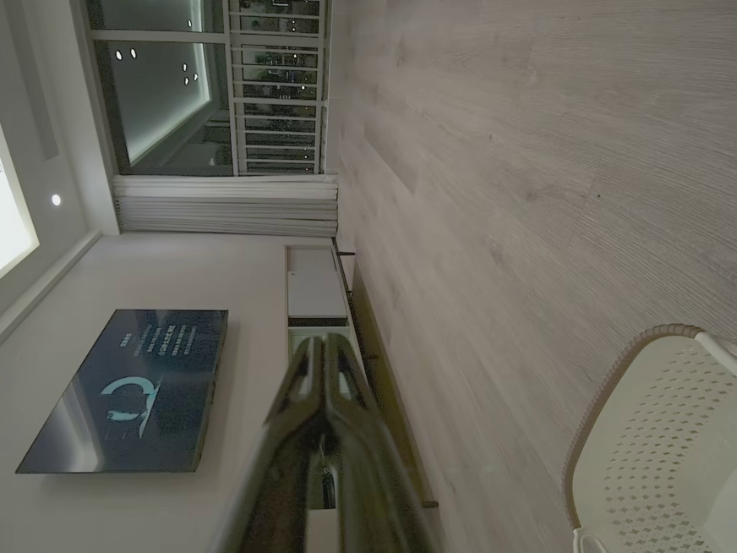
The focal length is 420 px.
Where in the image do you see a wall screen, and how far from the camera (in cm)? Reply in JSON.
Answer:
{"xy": [137, 391], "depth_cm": 202.2}

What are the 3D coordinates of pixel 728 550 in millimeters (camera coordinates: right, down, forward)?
(401, 305, 491)

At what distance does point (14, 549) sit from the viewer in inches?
52.24

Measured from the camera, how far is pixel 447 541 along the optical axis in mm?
1409

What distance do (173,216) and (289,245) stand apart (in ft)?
5.54

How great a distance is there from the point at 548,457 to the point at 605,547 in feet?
1.24

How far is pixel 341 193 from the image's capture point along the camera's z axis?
160.13 inches

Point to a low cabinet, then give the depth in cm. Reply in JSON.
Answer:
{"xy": [314, 281], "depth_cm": 260.0}

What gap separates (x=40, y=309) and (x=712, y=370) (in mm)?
3482

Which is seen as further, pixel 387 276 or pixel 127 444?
pixel 387 276

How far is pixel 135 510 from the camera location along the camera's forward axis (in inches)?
61.69

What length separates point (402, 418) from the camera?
198.4cm

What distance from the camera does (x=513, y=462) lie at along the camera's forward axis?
1.01 meters

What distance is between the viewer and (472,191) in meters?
1.21

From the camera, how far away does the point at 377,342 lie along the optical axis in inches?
98.85

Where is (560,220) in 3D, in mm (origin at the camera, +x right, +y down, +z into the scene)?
(354, -103, 827)

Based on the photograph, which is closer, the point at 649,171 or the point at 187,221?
the point at 649,171

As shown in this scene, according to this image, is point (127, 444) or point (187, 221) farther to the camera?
point (187, 221)

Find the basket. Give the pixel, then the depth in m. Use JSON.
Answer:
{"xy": [635, 416], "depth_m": 0.505}

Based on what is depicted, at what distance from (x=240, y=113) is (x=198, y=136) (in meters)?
0.52
